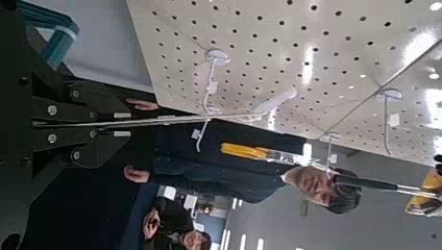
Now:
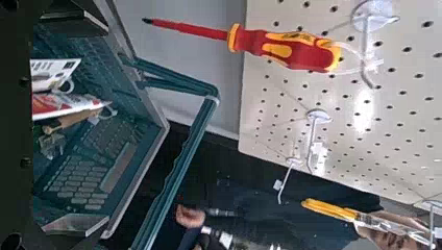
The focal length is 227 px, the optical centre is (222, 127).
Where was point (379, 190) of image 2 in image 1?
[291, 129]
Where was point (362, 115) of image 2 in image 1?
[255, 51]
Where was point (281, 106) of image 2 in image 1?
[181, 48]
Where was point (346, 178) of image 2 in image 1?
[261, 121]
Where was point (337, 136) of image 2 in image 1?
[241, 78]
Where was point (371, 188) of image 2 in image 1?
[284, 128]
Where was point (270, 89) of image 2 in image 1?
[162, 27]
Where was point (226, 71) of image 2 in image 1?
[118, 11]
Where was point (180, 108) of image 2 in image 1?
[88, 63]
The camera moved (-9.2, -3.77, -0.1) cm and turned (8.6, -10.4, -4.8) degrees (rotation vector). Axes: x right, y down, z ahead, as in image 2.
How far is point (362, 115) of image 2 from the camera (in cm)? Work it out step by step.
In image 1: (255, 51)
Lens distortion: small
Without the rotation = (255, 51) rotated by (-8.6, 10.4, 4.8) degrees = (302, 90)
Disparity in x = 302 − 362 = -60 px
Pixels from centre = 302 − 222 = 80 px
Depth = (focal length × move right − pixels from centre × move ahead) ÷ disparity = (227 × (-9.2) − 80 × (-0.1)) ÷ (-60) = (-2088.4 − (-8)) ÷ (-60) = -2080.4 ÷ (-60) = 34.7 cm
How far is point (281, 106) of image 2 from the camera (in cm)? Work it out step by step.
In image 1: (181, 48)
Lens distortion: small
Without the rotation = (181, 48) rotated by (-8.6, 10.4, 4.8) degrees = (228, 84)
Disparity in x = 228 − 281 = -53 px
Pixels from centre = 228 − 222 = 6 px
Depth = (focal length × move right − pixels from centre × move ahead) ÷ disparity = (227 × (-9.2) − 6 × (-0.1)) ÷ (-53) = (-2088.4 − (-0.6)) ÷ (-53) = -2087.8 ÷ (-53) = 39.4 cm
